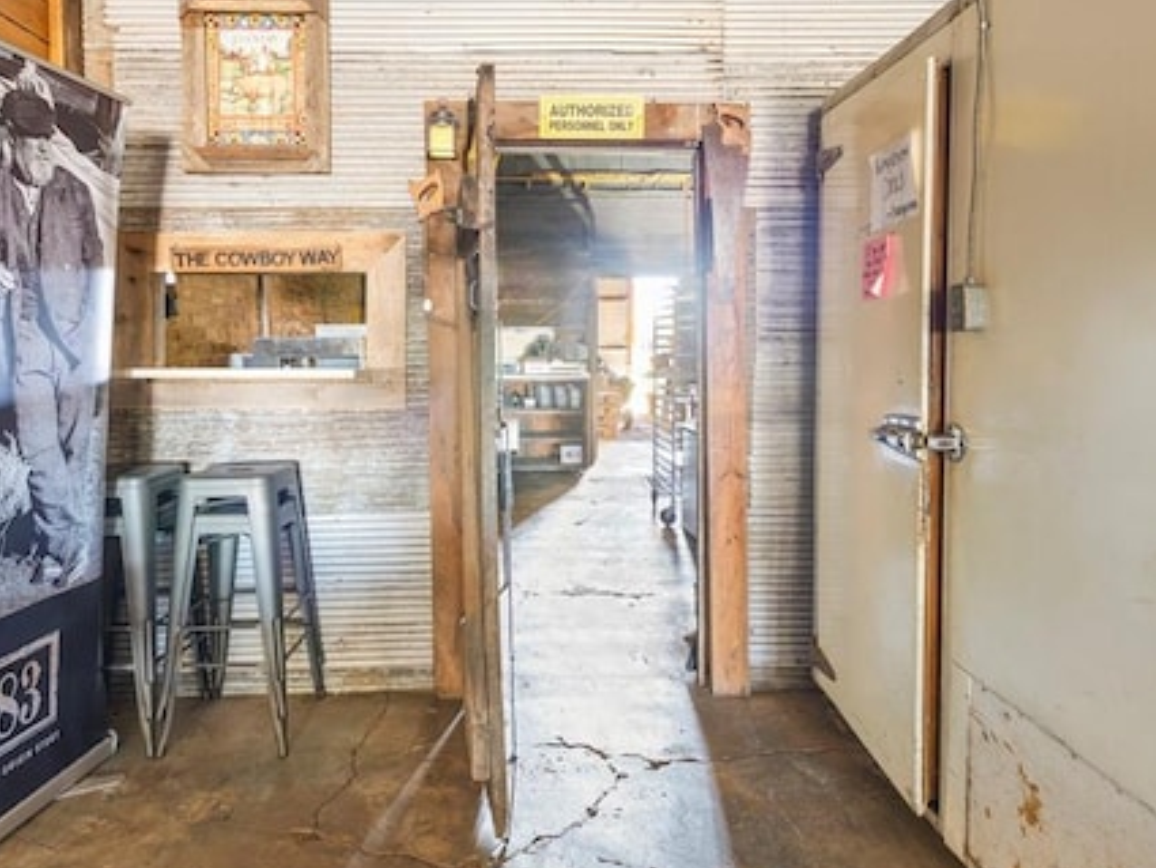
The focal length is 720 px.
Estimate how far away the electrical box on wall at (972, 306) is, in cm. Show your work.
Opposite edges: (969, 279), (969, 333)
Physical size ≈ 11.4 cm
Size in pixels = 333 - 279 = 54 px
Depth = focal length * physical size / size in pixels = 720 * 11.4 / 54 = 152.0 cm
